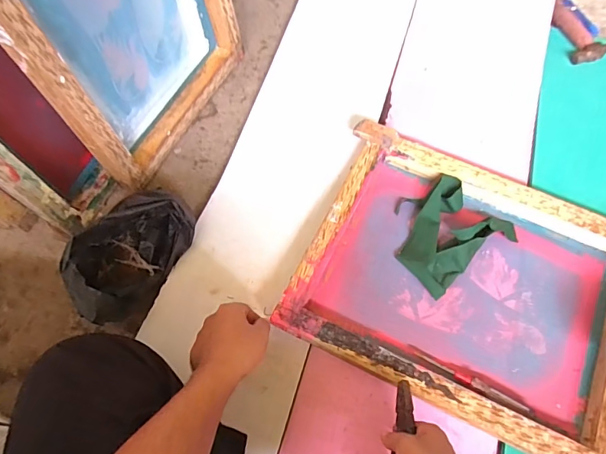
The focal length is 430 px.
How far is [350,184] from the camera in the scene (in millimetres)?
684

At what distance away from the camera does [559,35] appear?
83.7 cm

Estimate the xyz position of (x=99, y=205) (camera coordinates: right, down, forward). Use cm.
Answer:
(-33.4, -3.4, 69.7)

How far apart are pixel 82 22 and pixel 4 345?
0.465 m

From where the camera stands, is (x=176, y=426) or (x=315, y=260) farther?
(x=315, y=260)

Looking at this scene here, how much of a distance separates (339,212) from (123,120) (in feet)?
1.209

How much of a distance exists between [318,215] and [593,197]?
0.467 m

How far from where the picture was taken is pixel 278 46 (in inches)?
33.69

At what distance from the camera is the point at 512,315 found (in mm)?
631

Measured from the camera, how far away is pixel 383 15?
2.845ft

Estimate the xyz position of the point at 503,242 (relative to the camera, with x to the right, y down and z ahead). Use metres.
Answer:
(0.317, 0.025, 0.674)

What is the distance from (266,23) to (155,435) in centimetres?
79.1

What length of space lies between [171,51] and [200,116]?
0.122 metres

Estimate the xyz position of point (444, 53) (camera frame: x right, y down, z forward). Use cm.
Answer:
(27.5, -33.9, 83.3)

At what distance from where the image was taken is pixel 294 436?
1.851 feet

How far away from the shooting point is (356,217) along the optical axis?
2.285 ft

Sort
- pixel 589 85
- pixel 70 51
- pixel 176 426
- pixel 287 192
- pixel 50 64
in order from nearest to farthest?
pixel 176 426
pixel 50 64
pixel 70 51
pixel 287 192
pixel 589 85

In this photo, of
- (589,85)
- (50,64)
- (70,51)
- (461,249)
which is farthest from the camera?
(589,85)

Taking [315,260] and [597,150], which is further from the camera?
[597,150]

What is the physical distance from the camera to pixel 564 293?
64.4 cm

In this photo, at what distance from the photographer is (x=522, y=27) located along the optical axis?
2.752ft

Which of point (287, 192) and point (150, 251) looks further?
point (287, 192)

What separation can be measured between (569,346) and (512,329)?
0.080 metres
